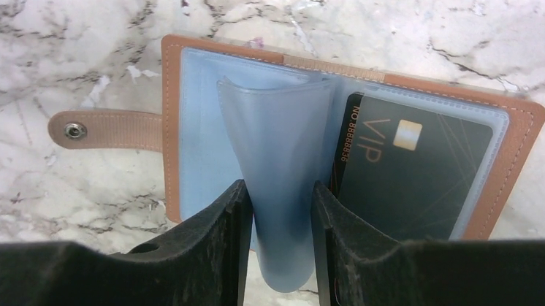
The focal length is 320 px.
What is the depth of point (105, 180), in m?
0.194
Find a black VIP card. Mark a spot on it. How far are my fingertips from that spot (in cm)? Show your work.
Where the fingertips would meet: pixel (280, 187), depth ≈ 14.9 cm
Black VIP card: pixel (402, 176), depth ≈ 13.2 cm
Ahead = object depth - fingertip depth = 13.2 - 14.9 = -1.7 cm
Right of the fingertips ≈ 5.1 cm
Down from the fingertips ≈ -0.7 cm
Distance = √(ahead² + right² + down²) = √((-1.7)² + 5.1² + (-0.7)²) = 5.4 cm
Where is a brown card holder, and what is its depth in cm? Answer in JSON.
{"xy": [118, 128], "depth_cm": 17.5}
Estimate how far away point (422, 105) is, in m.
0.124
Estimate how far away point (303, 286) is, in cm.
17.8
